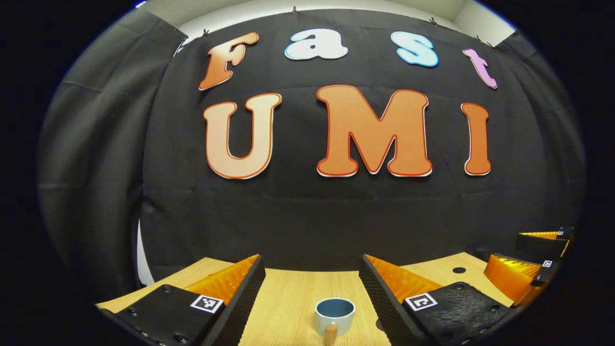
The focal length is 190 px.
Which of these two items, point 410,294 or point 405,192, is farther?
point 405,192

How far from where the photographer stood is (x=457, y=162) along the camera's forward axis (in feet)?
1.532

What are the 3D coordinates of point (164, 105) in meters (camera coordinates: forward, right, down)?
(0.592, -0.650, -0.353)

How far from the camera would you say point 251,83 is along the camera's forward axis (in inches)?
21.58

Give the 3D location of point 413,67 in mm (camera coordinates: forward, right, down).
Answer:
(506, 405, -463)

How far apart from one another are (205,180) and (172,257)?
19.65 inches

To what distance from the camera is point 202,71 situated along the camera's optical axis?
1.926ft

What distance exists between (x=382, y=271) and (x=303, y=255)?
0.509 metres

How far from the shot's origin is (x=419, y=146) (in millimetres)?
503

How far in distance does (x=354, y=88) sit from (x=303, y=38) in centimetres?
31.8

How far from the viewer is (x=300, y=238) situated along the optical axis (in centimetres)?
54.7

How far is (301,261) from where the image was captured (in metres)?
0.554

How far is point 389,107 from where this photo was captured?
1.666 ft

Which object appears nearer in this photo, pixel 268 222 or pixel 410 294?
pixel 410 294

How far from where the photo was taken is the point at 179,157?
23.22 inches

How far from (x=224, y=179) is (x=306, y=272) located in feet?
1.623

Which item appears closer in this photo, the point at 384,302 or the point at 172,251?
the point at 384,302
